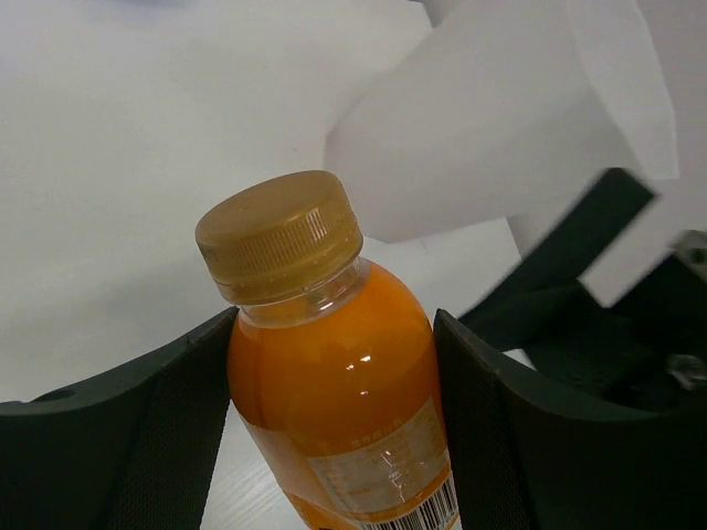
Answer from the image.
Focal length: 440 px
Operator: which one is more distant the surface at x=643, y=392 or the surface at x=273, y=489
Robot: the surface at x=273, y=489
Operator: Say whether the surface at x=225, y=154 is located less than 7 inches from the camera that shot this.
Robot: no
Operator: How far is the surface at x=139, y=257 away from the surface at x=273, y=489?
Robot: 8.9 inches
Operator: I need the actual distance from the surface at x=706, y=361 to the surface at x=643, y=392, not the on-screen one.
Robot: 1.1 inches
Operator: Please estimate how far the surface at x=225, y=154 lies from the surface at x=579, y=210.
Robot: 13.0 inches
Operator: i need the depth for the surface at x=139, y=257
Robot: 13.5 inches
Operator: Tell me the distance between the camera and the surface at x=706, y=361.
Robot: 6.5 inches
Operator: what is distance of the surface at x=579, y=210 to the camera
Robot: 7.0 inches
